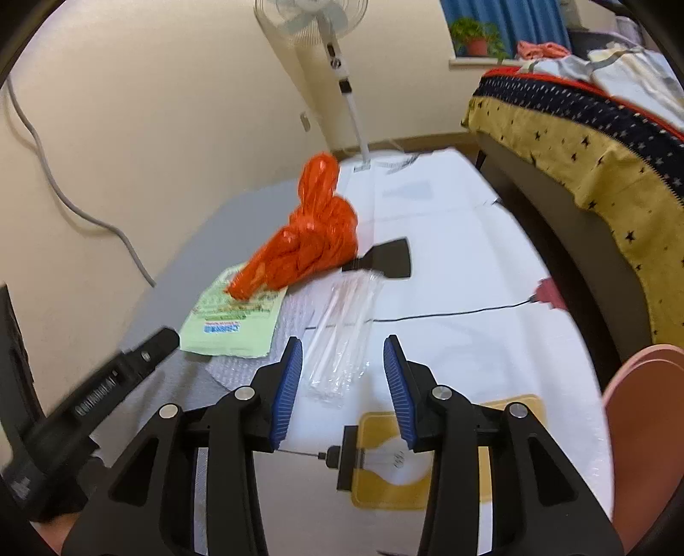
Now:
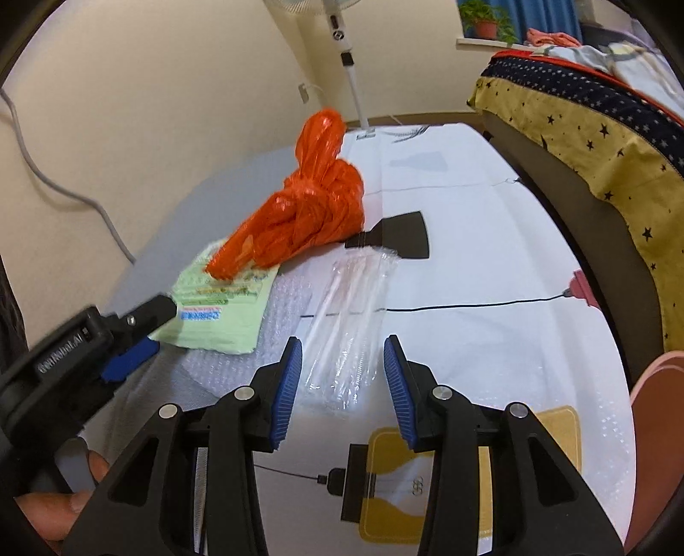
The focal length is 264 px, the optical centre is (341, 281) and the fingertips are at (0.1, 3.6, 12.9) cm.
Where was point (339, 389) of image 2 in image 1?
[335, 382]
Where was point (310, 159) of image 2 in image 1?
[310, 197]
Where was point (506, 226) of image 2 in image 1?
[481, 245]
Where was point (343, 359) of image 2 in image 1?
[338, 359]
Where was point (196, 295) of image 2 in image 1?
[217, 312]
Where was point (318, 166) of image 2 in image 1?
[317, 204]
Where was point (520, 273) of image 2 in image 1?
[491, 284]
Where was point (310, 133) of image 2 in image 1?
[309, 175]
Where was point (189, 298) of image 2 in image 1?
[211, 315]
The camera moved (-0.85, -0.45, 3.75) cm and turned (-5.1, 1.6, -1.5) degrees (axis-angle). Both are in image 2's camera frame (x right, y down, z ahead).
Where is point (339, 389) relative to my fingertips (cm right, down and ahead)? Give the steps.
Match in image 1: (335, 382)
Lens distortion: small
With the camera's turn undone = (335, 382) rotated by (5.1, -1.6, 1.5) degrees = (326, 356)
Shift in y = 356 − 389 = -33 px
Pixels from centre = 356 − 281 = 75 px
Depth = (focal length × move down − pixels from centre × move ahead) / shift = (264 × (-0.45) − 75 × 3.75) / (-33) = (-118.8 − 281.25) / (-33) = -400.05 / (-33) = 12.1 cm
Right of the camera ≈ -0.1 cm
Down from the camera ≈ 5.3 cm
From the fingertips = (right, down, depth) − fingertips = (-0.1, 5.3, 12.1) − (0.1, 3.6, 12.9) = (-0.2, 1.7, -0.8) cm
Between the fingers? maybe
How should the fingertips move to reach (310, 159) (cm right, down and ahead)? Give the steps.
Match in image 1: (310, 197)
Lens distortion: too large to triangulate
Estimated depth ≈ 18.0 cm
Right of the camera ≈ -2.3 cm
Down from the camera ≈ -9.0 cm
From the fingertips = (right, down, depth) − fingertips = (-2.3, -9.0, 18.0) − (0.1, 3.6, 12.9) = (-2.4, -12.6, 5.1) cm
Between the fingers? no
